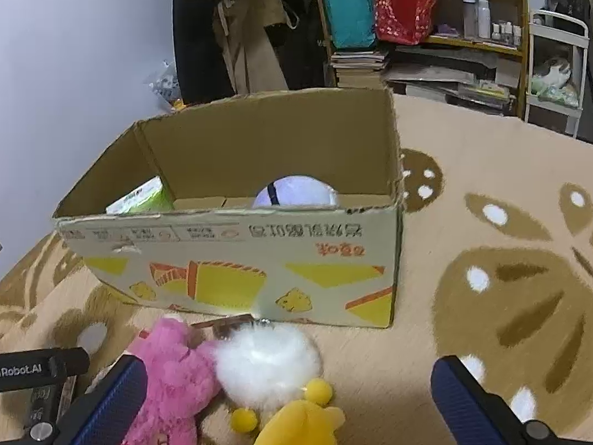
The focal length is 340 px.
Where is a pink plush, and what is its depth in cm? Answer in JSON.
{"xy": [175, 391], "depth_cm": 17.7}
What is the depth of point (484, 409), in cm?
7.0
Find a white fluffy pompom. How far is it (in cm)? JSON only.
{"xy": [269, 363], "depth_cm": 18.6}
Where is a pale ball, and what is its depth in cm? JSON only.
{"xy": [297, 193], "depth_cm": 26.0}
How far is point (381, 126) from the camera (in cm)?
25.4
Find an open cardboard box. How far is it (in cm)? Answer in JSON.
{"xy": [247, 253], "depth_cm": 18.9}
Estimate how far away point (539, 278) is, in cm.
21.8
